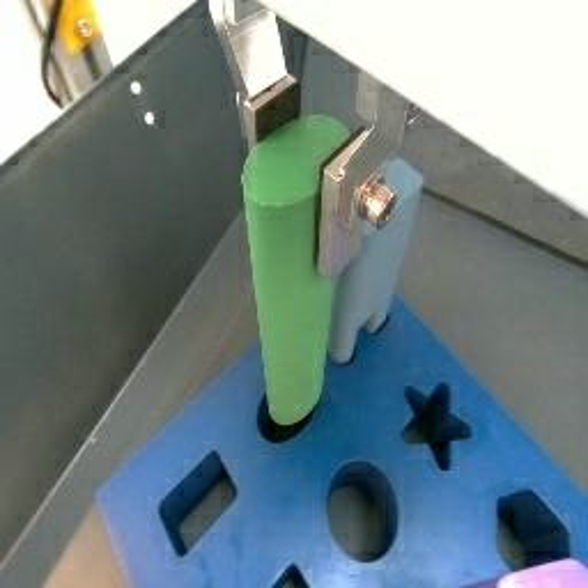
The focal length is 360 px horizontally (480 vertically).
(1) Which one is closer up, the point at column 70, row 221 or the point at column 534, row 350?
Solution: The point at column 70, row 221.
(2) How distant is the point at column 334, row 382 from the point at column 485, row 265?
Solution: 20.8 centimeters.
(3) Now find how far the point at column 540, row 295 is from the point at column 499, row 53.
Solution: 34.8 centimeters.
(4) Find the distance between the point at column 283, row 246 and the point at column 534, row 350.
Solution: 29.2 centimeters.
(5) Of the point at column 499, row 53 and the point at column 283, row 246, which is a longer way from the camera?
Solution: The point at column 283, row 246.
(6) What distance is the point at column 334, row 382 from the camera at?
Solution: 25.1 centimeters.
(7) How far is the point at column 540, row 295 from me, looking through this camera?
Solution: 33.9 centimeters.
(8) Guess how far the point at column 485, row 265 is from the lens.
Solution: 35.6 centimeters.
